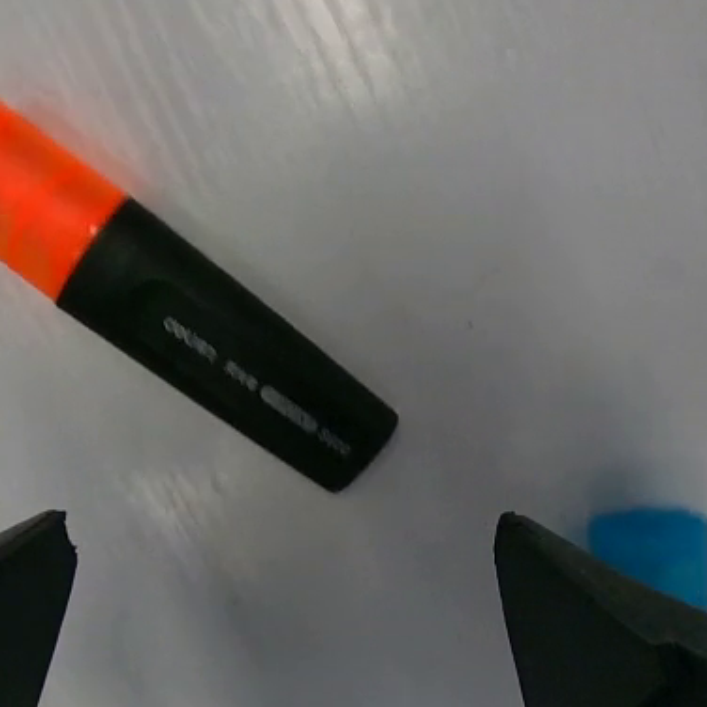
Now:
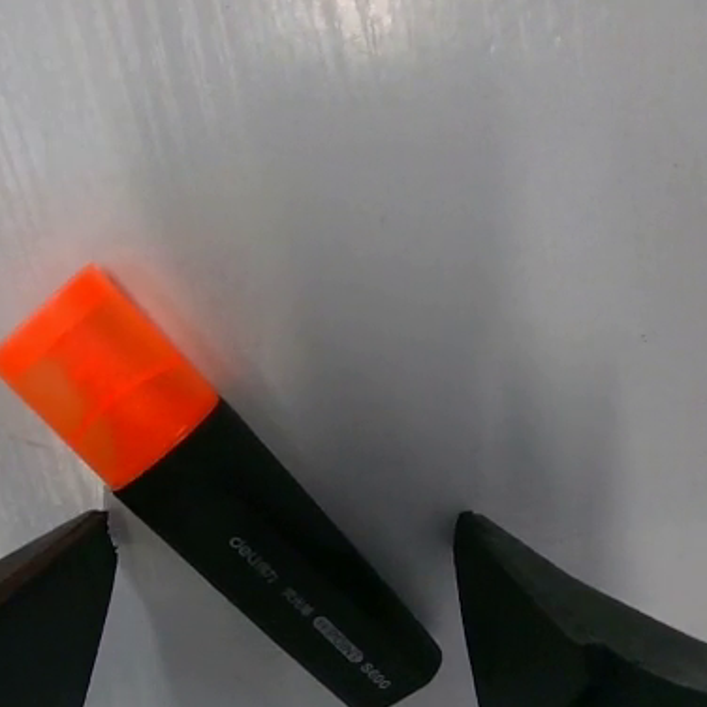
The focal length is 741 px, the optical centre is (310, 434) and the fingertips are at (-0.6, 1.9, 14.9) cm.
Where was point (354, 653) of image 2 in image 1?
[308, 420]
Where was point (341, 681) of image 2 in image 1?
[301, 455]
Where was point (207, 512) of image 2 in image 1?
[136, 300]
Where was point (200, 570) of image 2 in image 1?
[149, 367]
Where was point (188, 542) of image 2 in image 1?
[129, 335]
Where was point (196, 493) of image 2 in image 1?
[122, 284]
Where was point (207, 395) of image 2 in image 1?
[115, 195]
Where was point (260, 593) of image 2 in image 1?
[205, 374]
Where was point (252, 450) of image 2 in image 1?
[168, 241]
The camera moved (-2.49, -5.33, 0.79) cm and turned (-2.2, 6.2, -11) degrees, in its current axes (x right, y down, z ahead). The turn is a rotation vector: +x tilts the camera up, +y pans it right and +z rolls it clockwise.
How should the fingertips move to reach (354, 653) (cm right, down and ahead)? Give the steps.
Match in image 1: (308, 420)
Lens distortion: small
Without the rotation = (308, 420) rotated by (2.2, -6.2, 11) degrees = (233, 384)
Parallax in y = 384 - 653 = -269 px
Pixels from centre = 384 - 434 = -50 px
Depth = (focal length * move down - pixels from centre * move ahead) / parallax = (741 * (-5.33) - (-50) * 0.79) / (-269) = (-3949.53 - (-39.5)) / (-269) = -3910.03 / (-269) = 14.5 cm
Right of the camera = (x - centre x) * depth / focal length = (354 - 310) * 14.5 / 741 = 0.9 cm
Down from the camera = (y - centre y) * depth / focal length = (653 - 434) * 14.5 / 741 = 4.3 cm
From the fingertips = (right, down, depth) - fingertips = (0.9, 4.3, 14.5) - (-0.6, 1.9, 14.9) = (1.5, 2.4, -0.4) cm
Is that point where the fingertips would close? maybe
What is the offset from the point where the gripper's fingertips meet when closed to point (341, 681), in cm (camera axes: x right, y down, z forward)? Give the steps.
Match in image 1: (301, 455)
Lens distortion: small
Without the rotation = (301, 455) rotated by (2.2, -6.2, 11) degrees = (220, 417)
Parallax in y = 417 - 681 = -264 px
Pixels from centre = 417 - 434 = -17 px
Depth = (focal length * move down - pixels from centre * move ahead) / parallax = (741 * (-5.33) - (-17) * 0.79) / (-264) = (-3949.53 - (-13.43)) / (-264) = -3936.1 / (-264) = 14.9 cm
Right of the camera = (x - centre x) * depth / focal length = (341 - 310) * 14.9 / 741 = 0.6 cm
Down from the camera = (y - centre y) * depth / focal length = (681 - 434) * 14.9 / 741 = 5.0 cm
From the fingertips = (right, down, depth) - fingertips = (0.6, 5.0, 14.9) - (-0.6, 1.9, 14.9) = (1.2, 3.1, 0.0) cm
Is that point where the fingertips would close? no
